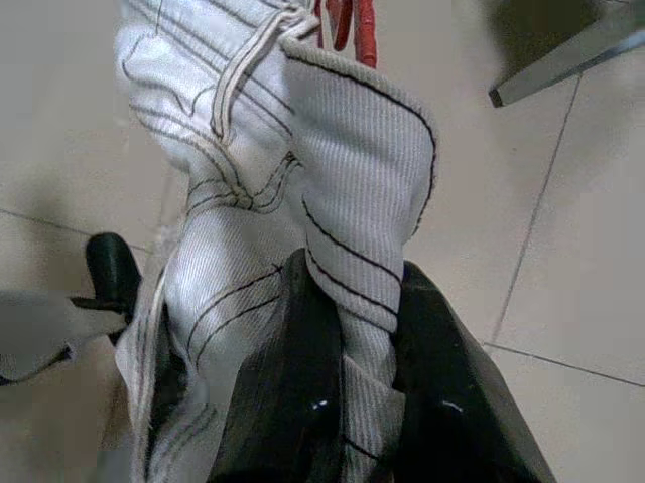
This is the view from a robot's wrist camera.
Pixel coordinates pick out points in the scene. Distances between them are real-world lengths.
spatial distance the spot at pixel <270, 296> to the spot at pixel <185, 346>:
2.8 cm
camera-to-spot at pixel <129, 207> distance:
62.4 cm
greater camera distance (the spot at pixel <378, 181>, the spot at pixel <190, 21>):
The spot at pixel <190, 21>
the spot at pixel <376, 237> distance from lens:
6.3 cm
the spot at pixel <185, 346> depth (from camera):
10.8 cm
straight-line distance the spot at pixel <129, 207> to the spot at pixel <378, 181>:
64.1 cm
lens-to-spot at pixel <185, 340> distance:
10.7 cm
